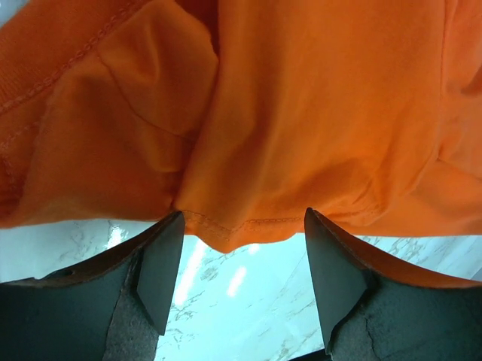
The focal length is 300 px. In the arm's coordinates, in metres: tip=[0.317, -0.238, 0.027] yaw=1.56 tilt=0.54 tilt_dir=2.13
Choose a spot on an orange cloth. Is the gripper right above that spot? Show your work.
Orange cloth: pixel (239, 114)
Where the gripper would land: (242, 218)
Gap right in the picture: about -0.005 m
Gap up in the picture: about 0.058 m
Picture right, in the arm's axes = (cos(yaw), sin(yaw)) = (cos(1.56), sin(1.56)) = (0.011, 1.000)
Picture up, in the arm's axes = (-sin(yaw), cos(yaw)) = (-1.000, 0.011)
Move = gap right * picture right + gap up * picture up = -0.005 * (0.011, 1.000) + 0.058 * (-1.000, 0.011) = (-0.058, -0.004) m
Goal = tip + move = (0.317, -0.238) + (-0.058, -0.004) = (0.259, -0.242) m
Distance to move = sqrt((-0.058)^2 + (-0.004)^2) = 0.058 m
Lined up (within 0.02 m)? 0.058 >= 0.02, so no
